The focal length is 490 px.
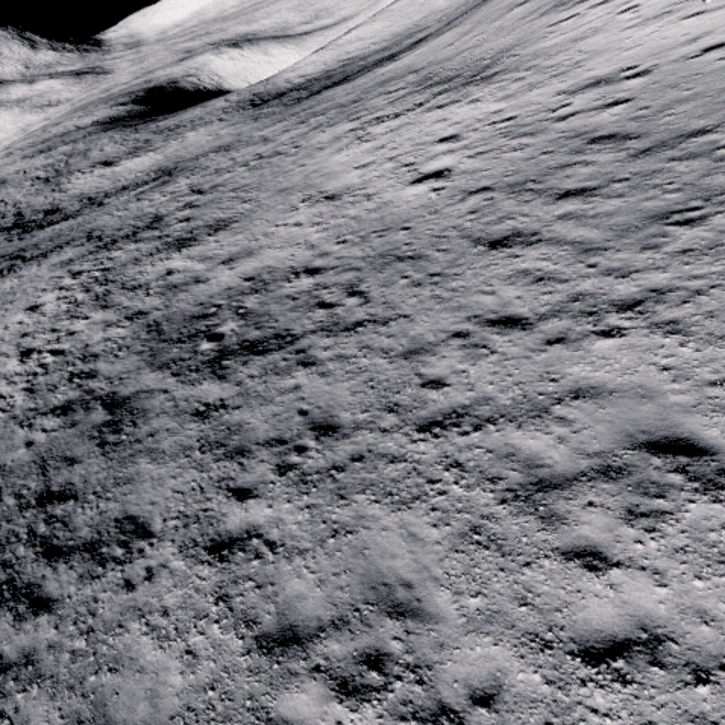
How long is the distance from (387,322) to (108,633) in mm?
7998

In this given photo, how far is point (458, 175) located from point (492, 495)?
39.5ft

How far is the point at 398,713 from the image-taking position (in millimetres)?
5379

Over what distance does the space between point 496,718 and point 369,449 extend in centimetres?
439

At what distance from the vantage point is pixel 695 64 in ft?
46.2

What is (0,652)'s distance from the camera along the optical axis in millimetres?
8082

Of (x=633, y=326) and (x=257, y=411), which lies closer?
(x=633, y=326)

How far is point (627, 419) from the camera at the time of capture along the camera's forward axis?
7.08 m

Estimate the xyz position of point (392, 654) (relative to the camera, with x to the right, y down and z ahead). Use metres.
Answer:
(0.36, 3.60, 5.87)

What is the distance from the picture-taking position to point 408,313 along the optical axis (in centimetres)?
1132

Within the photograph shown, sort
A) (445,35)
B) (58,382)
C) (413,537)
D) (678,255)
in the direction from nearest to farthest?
1. (413,537)
2. (678,255)
3. (58,382)
4. (445,35)

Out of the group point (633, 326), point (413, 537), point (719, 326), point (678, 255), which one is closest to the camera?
point (413, 537)

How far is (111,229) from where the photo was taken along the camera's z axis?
30604mm

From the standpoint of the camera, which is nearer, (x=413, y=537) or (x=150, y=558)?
(x=413, y=537)

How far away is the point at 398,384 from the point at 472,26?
30711 millimetres

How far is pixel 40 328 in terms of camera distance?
68.0ft

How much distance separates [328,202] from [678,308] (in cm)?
1406

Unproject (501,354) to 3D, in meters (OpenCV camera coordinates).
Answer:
(2.59, -0.14, 9.10)

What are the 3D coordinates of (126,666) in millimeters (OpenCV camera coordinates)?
(-3523, 4548, 7070)

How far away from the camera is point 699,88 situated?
514 inches

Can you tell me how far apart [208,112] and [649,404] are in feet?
230

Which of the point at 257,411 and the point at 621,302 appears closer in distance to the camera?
the point at 621,302

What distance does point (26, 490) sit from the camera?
1161 centimetres
